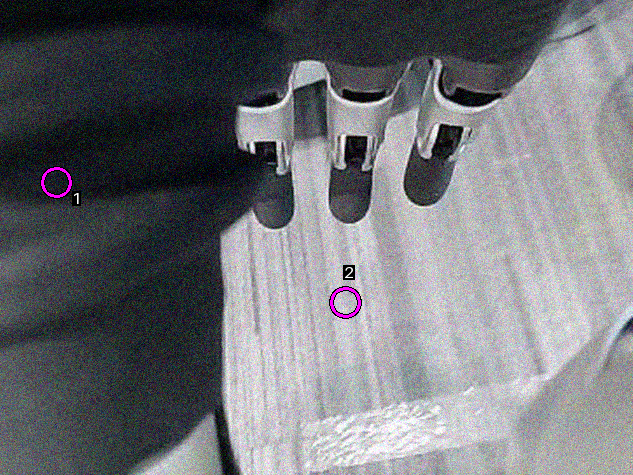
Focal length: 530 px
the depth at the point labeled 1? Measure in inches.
1.9 inches
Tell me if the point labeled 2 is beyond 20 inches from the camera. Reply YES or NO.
YES
